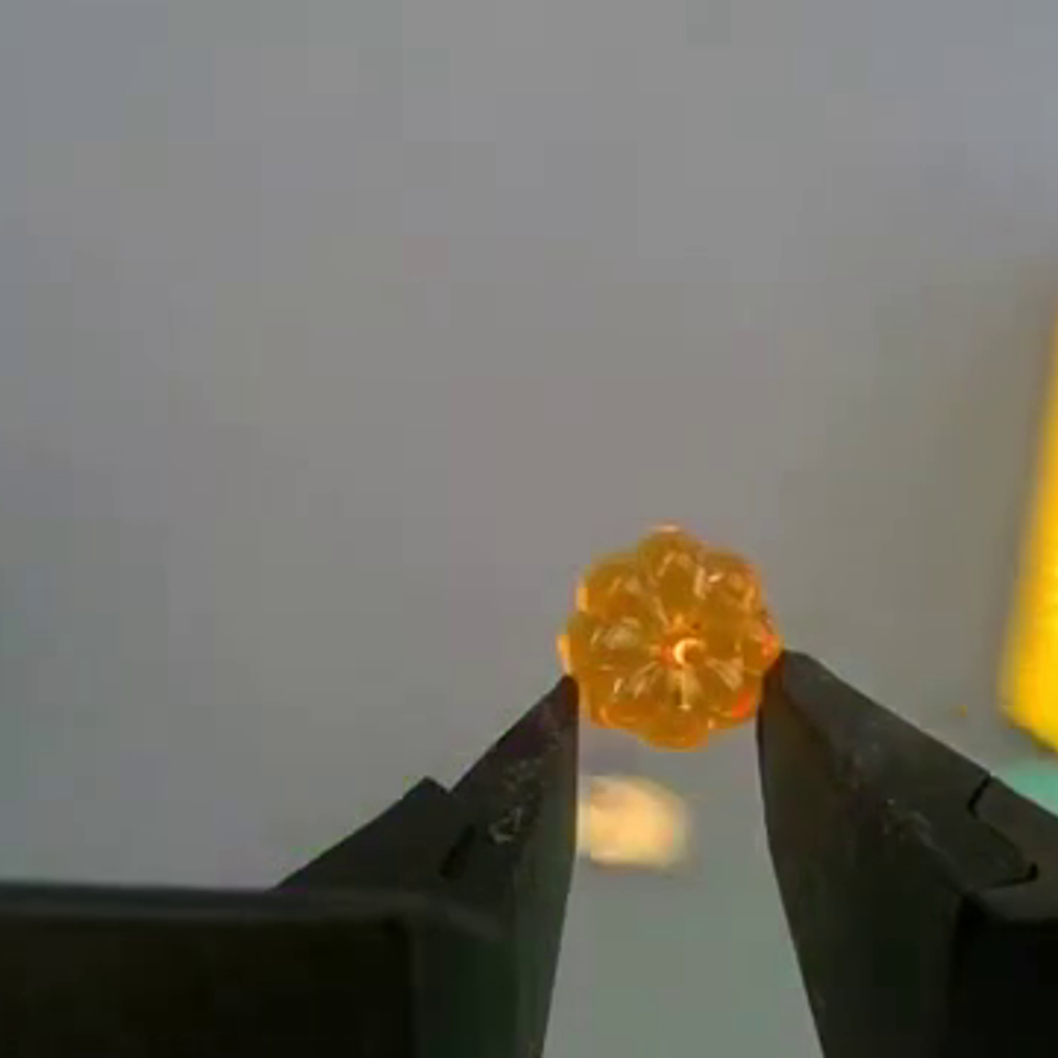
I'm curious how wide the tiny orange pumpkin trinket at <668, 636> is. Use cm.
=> 2.1
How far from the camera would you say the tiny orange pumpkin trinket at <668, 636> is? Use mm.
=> 99
